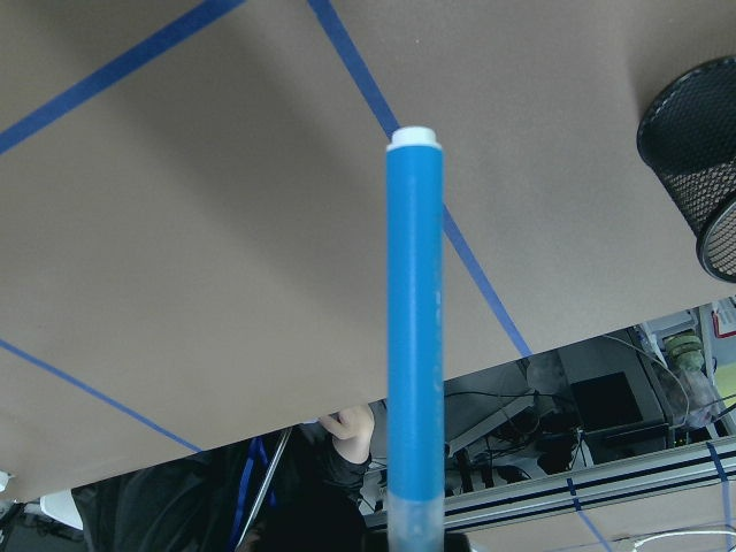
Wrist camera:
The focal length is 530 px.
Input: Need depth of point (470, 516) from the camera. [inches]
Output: About 41.4 in.
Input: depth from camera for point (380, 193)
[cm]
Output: About 36.5 cm.
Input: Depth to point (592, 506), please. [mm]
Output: About 961 mm.
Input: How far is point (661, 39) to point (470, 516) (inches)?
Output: About 38.5 in.
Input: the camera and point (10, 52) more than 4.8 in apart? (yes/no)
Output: Yes.
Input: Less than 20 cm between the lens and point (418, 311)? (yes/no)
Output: Yes.
